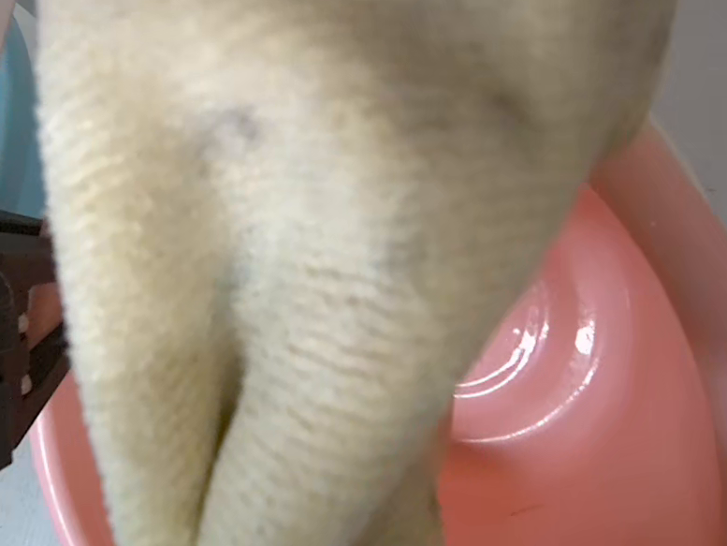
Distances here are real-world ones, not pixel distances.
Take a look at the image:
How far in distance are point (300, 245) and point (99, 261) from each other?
22mm

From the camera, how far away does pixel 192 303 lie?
67 mm

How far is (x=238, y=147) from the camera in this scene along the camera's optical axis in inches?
2.41

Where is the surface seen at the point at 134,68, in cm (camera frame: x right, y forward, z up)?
(-2.3, 5.9, 1.9)

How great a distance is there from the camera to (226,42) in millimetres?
58

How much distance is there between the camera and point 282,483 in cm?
6.9

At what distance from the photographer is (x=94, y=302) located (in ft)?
0.216

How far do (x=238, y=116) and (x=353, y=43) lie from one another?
12 mm

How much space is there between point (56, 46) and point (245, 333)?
3.5 cm

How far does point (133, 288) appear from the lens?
0.065 metres

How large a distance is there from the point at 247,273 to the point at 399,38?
0.026 metres

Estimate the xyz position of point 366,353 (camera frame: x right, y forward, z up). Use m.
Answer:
(0.000, 0.065, -0.007)

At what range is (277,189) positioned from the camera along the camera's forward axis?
0.062 m

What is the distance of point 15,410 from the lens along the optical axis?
15.5cm

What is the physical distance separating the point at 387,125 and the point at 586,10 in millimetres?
22

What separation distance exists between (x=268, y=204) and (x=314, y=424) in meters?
0.022

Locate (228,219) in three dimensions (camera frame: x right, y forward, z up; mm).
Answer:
(-14, 64, 5)

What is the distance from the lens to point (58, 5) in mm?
58
